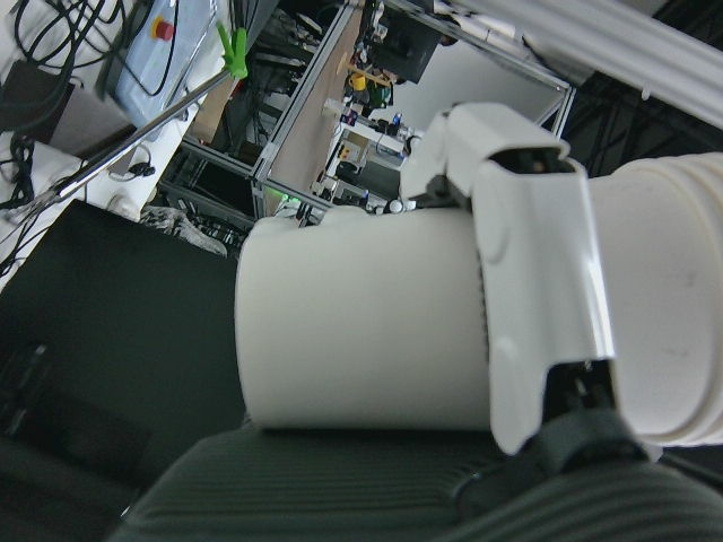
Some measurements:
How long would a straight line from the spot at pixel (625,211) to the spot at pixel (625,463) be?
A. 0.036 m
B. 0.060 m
B

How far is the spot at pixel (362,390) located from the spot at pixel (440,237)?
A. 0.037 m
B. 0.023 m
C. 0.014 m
A

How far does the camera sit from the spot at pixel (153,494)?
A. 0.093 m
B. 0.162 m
A

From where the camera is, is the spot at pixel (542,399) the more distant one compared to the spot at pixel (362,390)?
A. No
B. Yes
A

